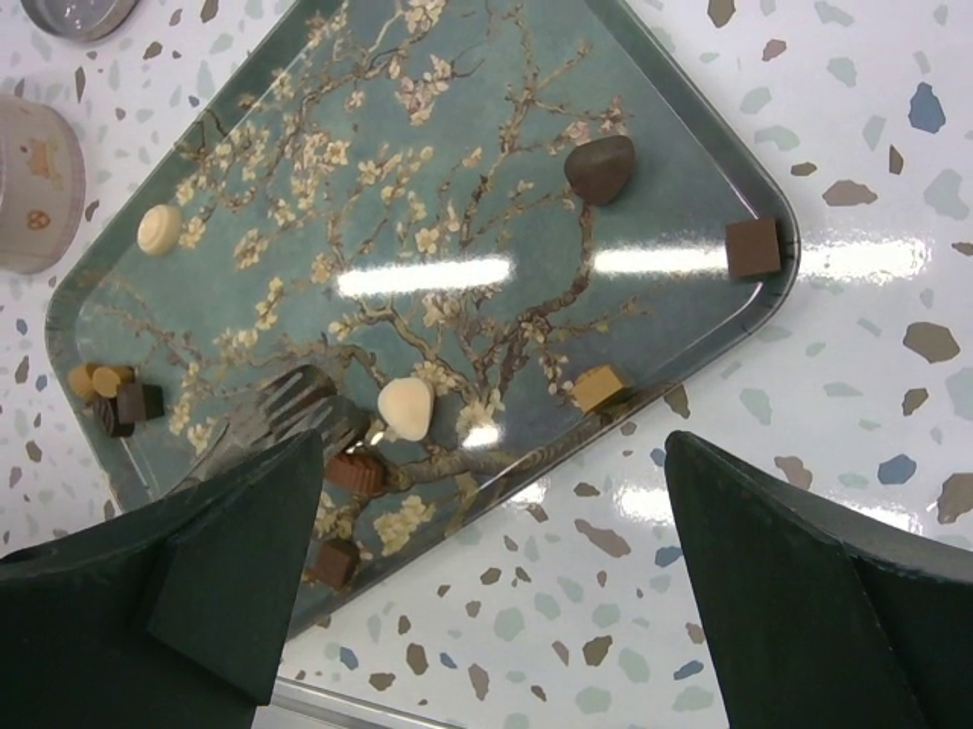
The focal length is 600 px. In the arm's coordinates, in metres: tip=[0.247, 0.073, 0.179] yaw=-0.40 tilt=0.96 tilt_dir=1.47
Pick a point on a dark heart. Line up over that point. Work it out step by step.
Dark heart: pixel (599, 167)
Where the gripper would land: (616, 416)
Offset right in the image ≈ -0.004 m
Offset up in the image ≈ 0.115 m
Image right, in the arm's axes = (cos(yaw), sin(yaw)) = (cos(-0.40), sin(-0.40)) = (0.921, -0.389)
Image up, in the arm's axes = (-sin(yaw), cos(yaw)) = (0.389, 0.921)
Move = offset right × image right + offset up × image up = -0.004 × (0.921, -0.389) + 0.115 × (0.389, 0.921) = (0.041, 0.107) m
Goal = tip + move = (0.247, 0.073) + (0.041, 0.107) = (0.288, 0.180) m
Distance to move = √(0.041² + 0.107²) = 0.115 m
Lined up before moving (within 0.02 m)? 0.115 ≥ 0.02, so no
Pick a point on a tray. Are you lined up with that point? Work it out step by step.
Tray: pixel (386, 227)
Where the gripper would land: (616, 416)
Offset right in the image ≈ -0.133 m
Offset up in the image ≈ 0.106 m
Image right, in the arm's axes = (cos(yaw), sin(yaw)) = (cos(-0.40), sin(-0.40)) = (0.921, -0.389)
Image up, in the arm's axes = (-sin(yaw), cos(yaw)) = (0.389, 0.921)
Move = offset right × image right + offset up × image up = -0.133 × (0.921, -0.389) + 0.106 × (0.389, 0.921) = (-0.081, 0.149) m
Goal = tip + move = (0.247, 0.073) + (-0.081, 0.149) = (0.166, 0.222) m
Distance to move = √((-0.081)² + 0.149²) = 0.170 m
Lined up (within 0.02 m)? 0.170 ≥ 0.02, so no
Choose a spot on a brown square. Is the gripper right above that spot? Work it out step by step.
Brown square: pixel (751, 242)
Where the gripper would land: (616, 416)
Offset right in the image ≈ 0.061 m
Offset up in the image ≈ 0.078 m
Image right, in the arm's axes = (cos(yaw), sin(yaw)) = (cos(-0.40), sin(-0.40)) = (0.921, -0.389)
Image up, in the arm's axes = (-sin(yaw), cos(yaw)) = (0.389, 0.921)
Move = offset right × image right + offset up × image up = 0.061 × (0.921, -0.389) + 0.078 × (0.389, 0.921) = (0.087, 0.048) m
Goal = tip + move = (0.247, 0.073) + (0.087, 0.048) = (0.334, 0.121) m
Distance to move = √(0.087² + 0.048²) = 0.099 m
Lined up (within 0.02 m)? 0.099 ≥ 0.02, so no
